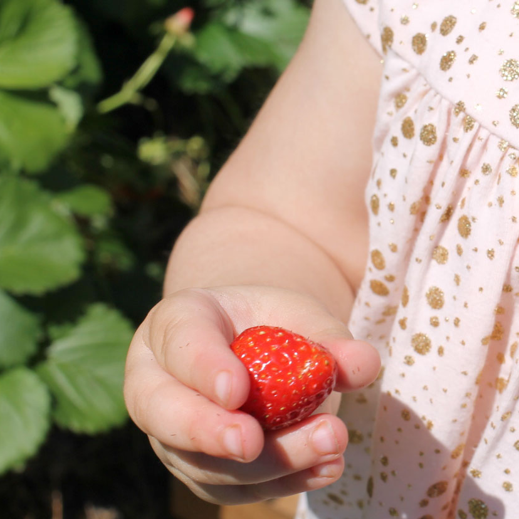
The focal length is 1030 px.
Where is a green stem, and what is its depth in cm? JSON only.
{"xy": [139, 78], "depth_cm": 52.8}
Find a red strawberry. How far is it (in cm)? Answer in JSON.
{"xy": [284, 375], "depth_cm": 25.2}
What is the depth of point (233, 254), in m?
0.304
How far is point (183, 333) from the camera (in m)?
0.239
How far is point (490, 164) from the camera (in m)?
0.268
